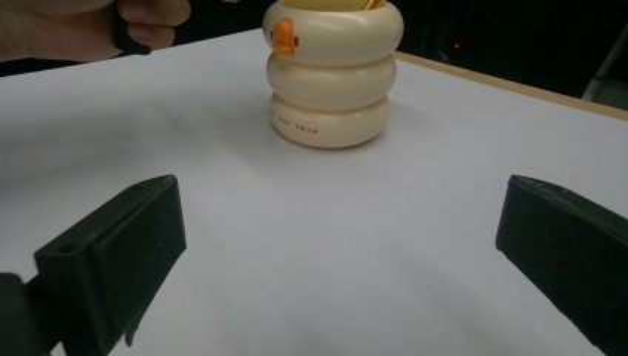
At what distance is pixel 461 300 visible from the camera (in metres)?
0.15

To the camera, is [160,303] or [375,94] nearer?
[160,303]

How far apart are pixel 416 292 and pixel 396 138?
0.482 ft

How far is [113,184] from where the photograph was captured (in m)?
0.22

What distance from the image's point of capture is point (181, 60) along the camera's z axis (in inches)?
16.59

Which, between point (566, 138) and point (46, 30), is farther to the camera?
point (566, 138)

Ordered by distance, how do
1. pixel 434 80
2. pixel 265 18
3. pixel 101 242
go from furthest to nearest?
1. pixel 434 80
2. pixel 265 18
3. pixel 101 242

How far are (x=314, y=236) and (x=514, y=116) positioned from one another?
0.807 ft

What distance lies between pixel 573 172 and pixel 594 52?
1386mm

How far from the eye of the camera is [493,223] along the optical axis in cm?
19.3

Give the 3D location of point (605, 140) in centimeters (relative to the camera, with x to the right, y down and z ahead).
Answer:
(25.0, -3.3, 27.2)

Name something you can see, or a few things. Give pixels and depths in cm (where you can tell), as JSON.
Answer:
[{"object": "white table", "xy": [319, 251], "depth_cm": 17.5}, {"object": "orange beak-like knob", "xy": [282, 37], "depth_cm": 20.5}, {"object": "gold handle", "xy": [371, 3]}, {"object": "cream holder", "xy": [331, 73], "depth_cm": 21.5}]

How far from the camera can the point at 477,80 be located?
43.2cm

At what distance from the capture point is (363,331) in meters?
0.14

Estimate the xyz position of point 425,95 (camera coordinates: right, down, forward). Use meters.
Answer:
(0.121, -0.089, 0.342)

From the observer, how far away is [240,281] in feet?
0.52

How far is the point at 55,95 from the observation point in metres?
0.33

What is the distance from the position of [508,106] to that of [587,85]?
1311 mm
